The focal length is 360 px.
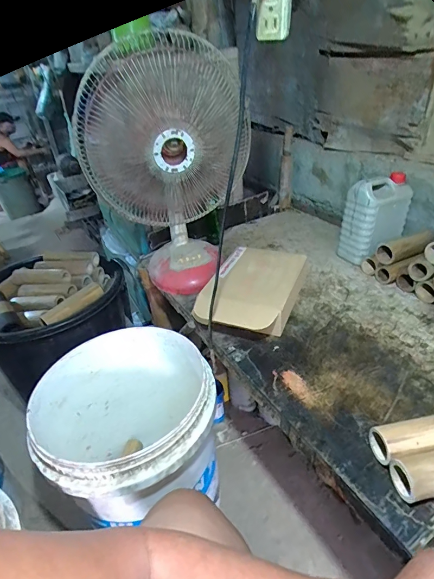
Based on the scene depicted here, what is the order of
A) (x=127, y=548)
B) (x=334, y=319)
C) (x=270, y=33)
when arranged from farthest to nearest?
1. (x=334, y=319)
2. (x=270, y=33)
3. (x=127, y=548)

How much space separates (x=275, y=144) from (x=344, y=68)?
0.542 metres

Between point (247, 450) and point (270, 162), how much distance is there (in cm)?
124.5

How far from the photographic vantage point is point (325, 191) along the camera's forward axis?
1.441 m

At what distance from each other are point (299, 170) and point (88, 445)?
1.182 metres

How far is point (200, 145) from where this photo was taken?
0.798 metres

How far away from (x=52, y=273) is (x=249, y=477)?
877 millimetres

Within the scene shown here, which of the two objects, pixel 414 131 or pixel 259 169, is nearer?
pixel 414 131

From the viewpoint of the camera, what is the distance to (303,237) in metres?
1.253

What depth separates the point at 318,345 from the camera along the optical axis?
2.622 feet

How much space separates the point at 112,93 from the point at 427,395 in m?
0.854

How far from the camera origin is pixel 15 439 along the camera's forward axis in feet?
4.273

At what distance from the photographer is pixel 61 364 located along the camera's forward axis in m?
0.902

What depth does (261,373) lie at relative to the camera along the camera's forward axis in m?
0.744

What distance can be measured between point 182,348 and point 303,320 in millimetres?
320

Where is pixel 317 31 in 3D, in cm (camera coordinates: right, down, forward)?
(29.9, -77.0, 108.8)

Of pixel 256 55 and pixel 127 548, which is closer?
pixel 127 548

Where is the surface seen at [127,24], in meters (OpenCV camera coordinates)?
(-0.232, -0.687, 0.946)

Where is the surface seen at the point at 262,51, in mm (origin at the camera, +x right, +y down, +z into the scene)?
(168, -870, 1331)

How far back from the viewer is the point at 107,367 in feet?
3.296

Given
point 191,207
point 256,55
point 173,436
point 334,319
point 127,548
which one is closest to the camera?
point 127,548

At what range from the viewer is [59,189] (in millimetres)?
2368

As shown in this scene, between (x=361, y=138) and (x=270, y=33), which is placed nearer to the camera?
(x=270, y=33)
